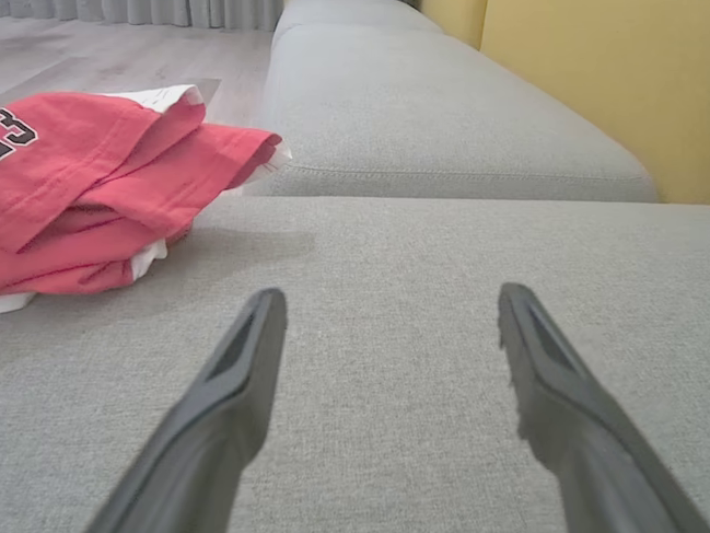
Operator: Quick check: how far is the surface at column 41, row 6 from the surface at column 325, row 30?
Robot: 295.7cm
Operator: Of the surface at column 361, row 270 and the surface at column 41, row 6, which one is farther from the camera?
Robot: the surface at column 41, row 6
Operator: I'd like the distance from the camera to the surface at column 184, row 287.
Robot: 34.2cm
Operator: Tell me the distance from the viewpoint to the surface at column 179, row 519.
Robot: 6.3cm
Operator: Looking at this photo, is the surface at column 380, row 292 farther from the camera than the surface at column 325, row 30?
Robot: no
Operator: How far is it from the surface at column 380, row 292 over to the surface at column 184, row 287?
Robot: 12.3cm
